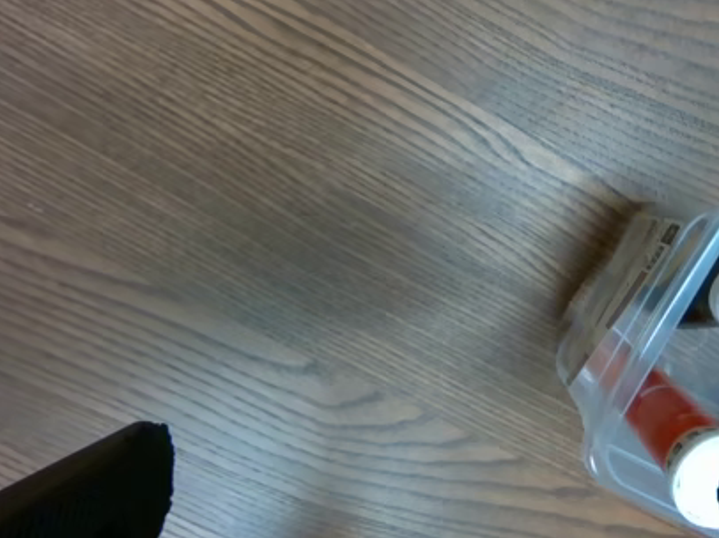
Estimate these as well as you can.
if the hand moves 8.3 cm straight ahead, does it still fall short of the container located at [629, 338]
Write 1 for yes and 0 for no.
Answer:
1
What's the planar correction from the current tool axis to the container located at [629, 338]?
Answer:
right by 7.7 cm, down by 6.4 cm
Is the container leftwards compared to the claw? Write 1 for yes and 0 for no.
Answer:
0
